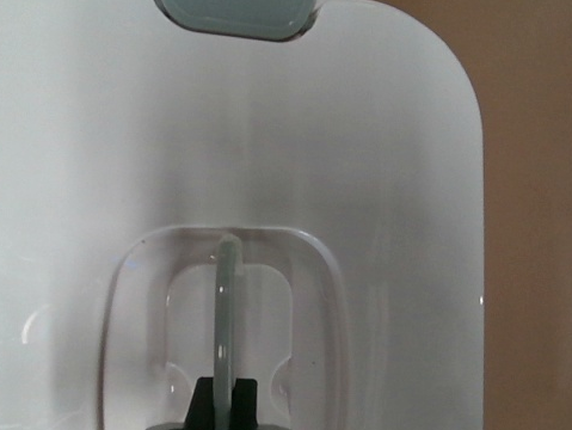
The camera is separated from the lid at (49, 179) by 180 mm.
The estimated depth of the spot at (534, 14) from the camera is 394 mm.
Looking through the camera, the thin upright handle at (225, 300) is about 174 mm away.
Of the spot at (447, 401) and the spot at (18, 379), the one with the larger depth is the spot at (447, 401).
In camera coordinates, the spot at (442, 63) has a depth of 230 mm.
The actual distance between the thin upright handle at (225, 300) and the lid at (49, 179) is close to 86 mm.
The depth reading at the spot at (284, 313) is 208 mm.
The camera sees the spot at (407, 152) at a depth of 223 mm.
